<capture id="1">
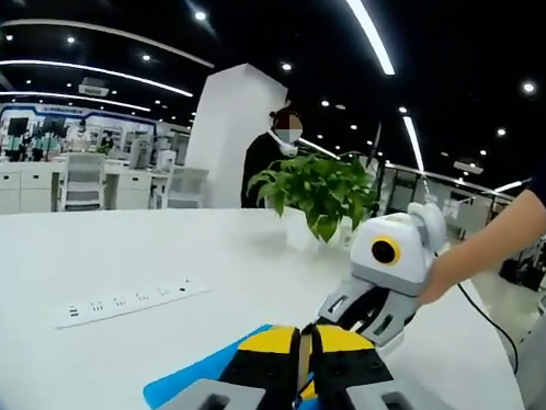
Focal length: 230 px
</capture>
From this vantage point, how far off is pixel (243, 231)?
0.81 m
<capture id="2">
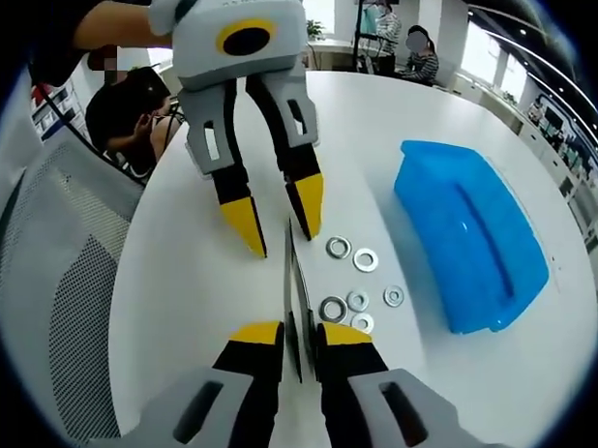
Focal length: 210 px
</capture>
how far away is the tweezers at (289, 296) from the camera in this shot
0.13 m
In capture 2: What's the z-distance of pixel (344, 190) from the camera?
0.19 m
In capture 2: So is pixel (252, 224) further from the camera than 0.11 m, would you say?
yep
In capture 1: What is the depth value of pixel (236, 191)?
3.28 m
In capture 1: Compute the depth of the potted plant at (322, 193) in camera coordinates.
0.63 m
